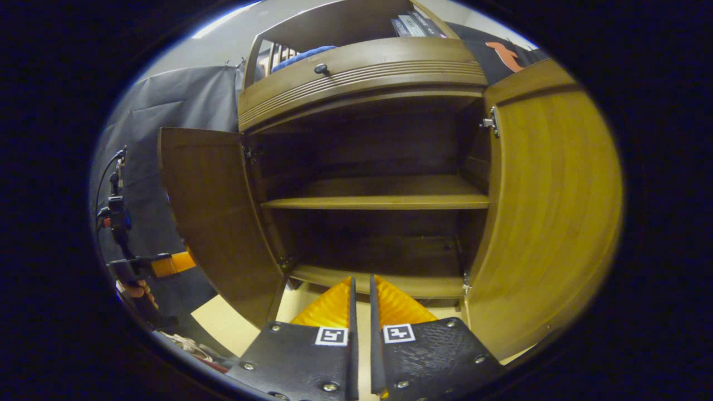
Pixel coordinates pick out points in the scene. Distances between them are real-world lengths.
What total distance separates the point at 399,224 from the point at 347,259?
246 mm

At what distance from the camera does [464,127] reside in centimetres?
34.9

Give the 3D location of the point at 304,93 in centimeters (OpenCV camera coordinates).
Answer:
(-9.7, -23.5, 25.8)

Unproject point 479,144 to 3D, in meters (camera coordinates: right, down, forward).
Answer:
(0.233, -0.131, 0.262)

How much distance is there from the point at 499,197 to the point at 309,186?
46.7 centimetres

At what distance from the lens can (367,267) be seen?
0.50 metres

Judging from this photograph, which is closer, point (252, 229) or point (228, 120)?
point (252, 229)

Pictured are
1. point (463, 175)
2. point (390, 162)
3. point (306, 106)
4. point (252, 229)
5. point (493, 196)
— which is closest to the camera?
point (493, 196)

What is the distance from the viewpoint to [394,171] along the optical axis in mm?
555

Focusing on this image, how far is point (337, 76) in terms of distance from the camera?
0.757 feet

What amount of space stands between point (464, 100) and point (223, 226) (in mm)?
505

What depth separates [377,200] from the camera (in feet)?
1.02

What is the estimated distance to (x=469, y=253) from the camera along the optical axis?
349 millimetres

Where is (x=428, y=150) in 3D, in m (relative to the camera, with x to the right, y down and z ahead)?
(0.221, -0.190, 0.494)

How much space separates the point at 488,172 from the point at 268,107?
447 mm

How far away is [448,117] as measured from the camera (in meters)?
0.43

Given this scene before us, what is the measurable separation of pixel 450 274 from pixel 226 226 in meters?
0.55

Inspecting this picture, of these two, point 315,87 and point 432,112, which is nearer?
point 315,87

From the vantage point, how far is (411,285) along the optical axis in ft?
1.31

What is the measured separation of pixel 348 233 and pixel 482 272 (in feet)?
1.83

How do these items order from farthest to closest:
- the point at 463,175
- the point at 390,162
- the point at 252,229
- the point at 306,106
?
the point at 390,162 → the point at 463,175 → the point at 252,229 → the point at 306,106

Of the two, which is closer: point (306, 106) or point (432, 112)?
point (306, 106)

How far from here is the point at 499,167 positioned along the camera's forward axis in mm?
181
